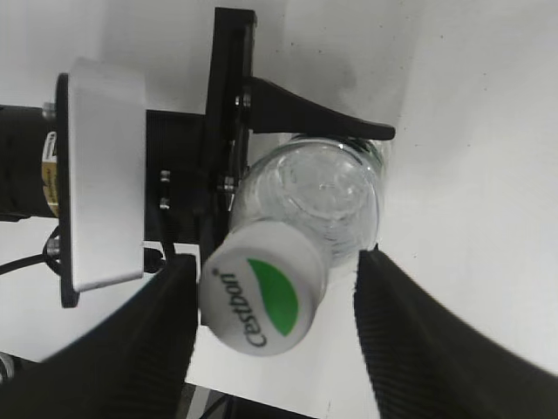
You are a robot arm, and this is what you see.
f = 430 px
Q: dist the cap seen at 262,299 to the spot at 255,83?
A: 11.9 cm.
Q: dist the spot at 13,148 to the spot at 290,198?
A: 12.8 cm.
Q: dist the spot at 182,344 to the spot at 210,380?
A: 27.4 cm.
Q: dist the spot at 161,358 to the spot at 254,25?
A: 15.3 cm.
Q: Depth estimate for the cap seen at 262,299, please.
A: 10.3 cm.
